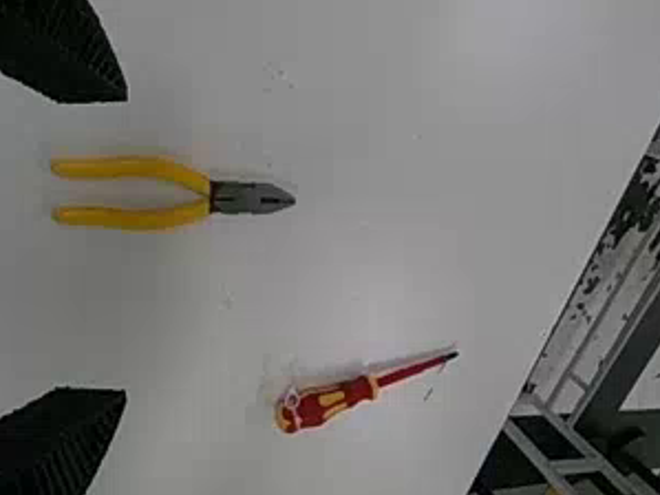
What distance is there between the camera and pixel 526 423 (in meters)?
2.07

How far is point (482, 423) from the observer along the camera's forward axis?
0.59 m

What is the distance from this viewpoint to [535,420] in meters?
2.09

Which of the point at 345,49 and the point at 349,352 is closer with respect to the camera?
the point at 345,49

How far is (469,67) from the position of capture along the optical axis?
0.37m

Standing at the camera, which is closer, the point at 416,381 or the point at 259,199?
the point at 259,199

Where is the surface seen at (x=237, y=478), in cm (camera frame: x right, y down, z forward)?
(-9.2, 23.0, 47.2)

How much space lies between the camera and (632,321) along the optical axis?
1617 millimetres

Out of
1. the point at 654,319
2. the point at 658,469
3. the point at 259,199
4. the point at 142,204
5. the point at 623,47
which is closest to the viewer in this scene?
the point at 142,204

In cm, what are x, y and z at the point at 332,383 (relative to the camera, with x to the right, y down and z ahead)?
(0.2, 13.1, 46.3)

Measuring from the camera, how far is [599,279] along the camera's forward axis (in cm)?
181.0

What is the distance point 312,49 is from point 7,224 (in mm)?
227

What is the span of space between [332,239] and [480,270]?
167 millimetres

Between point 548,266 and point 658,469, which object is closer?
point 548,266

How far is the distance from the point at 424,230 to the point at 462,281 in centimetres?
7.9

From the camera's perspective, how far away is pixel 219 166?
0.33 metres

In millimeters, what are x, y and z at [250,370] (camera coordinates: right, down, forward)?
(-70, 108, 418)

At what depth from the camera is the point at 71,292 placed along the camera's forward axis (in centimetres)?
32.8

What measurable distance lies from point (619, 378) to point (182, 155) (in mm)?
2415

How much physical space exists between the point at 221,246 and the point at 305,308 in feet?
0.32

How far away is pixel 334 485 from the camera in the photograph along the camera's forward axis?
53.4 centimetres

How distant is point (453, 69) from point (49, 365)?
14.77 inches

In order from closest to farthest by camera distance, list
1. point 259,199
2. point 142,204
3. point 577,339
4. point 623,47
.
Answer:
point 142,204 → point 259,199 → point 623,47 → point 577,339
